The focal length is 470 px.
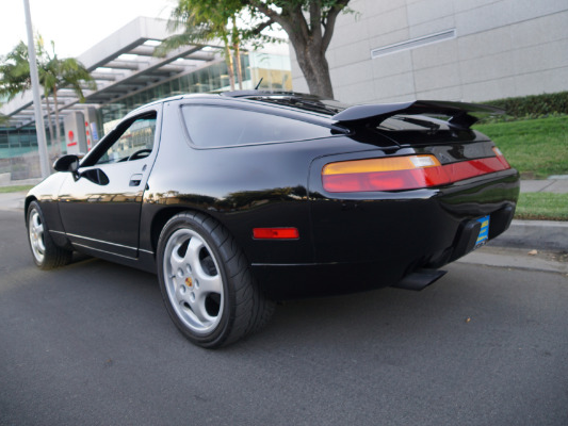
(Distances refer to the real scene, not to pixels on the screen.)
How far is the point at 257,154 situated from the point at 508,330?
1691mm

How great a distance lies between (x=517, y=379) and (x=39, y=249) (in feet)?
14.5

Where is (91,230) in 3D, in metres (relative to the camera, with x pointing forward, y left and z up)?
(3.76, 1.54, -0.14)

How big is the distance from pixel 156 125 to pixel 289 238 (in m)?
1.52

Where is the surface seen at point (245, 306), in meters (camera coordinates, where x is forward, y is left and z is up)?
(2.45, 0.20, -0.49)

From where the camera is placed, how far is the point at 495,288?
330 centimetres

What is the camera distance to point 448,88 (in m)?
14.3

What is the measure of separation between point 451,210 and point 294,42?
6.92 m

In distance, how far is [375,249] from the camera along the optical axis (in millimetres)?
2187

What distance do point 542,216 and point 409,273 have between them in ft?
9.64

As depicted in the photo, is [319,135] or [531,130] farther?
[531,130]

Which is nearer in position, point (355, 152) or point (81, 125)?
point (355, 152)

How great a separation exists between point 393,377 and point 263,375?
63 centimetres

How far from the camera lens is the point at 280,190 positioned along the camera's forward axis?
2.28 m

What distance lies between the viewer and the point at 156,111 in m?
3.31

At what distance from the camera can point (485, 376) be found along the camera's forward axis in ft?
7.07

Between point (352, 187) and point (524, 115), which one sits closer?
point (352, 187)

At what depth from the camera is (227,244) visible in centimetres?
246

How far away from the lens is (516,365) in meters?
2.23

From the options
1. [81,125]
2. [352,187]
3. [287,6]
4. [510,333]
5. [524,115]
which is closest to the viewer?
[352,187]

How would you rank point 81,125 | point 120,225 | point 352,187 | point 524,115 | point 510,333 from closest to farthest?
point 352,187 → point 510,333 → point 120,225 → point 524,115 → point 81,125

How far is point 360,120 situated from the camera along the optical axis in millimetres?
2310

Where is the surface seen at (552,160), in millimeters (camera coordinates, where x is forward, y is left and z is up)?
(8393, -4789, 940)
